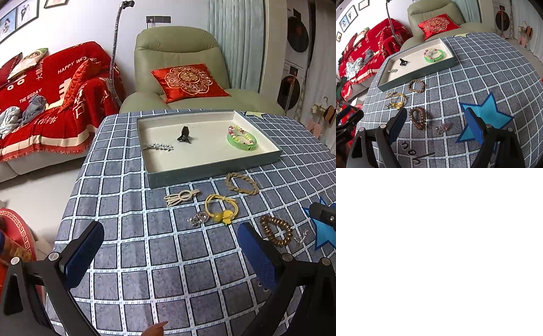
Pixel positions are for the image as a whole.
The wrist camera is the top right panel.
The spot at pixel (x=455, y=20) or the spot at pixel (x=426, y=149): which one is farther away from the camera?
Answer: spot at pixel (x=455, y=20)
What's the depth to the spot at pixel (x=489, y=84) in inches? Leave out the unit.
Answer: 7.4
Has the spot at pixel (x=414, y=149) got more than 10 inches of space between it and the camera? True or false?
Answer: false
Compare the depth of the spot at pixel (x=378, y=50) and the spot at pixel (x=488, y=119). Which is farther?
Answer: spot at pixel (x=378, y=50)
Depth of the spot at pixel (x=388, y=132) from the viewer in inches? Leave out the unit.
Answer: 2.4
